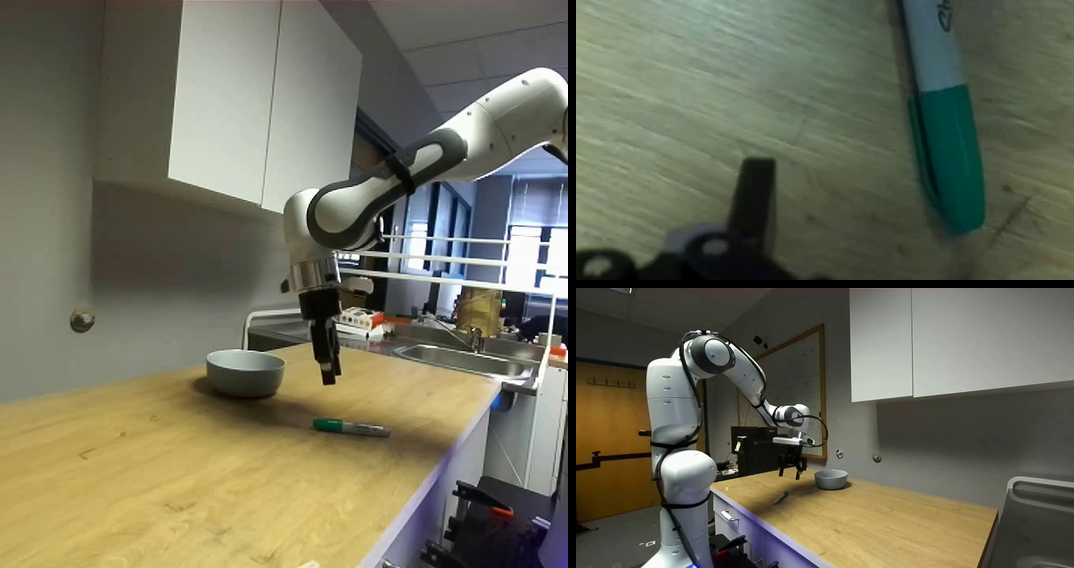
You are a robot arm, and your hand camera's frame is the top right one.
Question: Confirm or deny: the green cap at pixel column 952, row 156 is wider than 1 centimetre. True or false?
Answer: true

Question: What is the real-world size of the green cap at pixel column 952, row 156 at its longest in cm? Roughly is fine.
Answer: ~5 centimetres

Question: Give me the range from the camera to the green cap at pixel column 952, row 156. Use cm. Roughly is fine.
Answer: ~23 centimetres

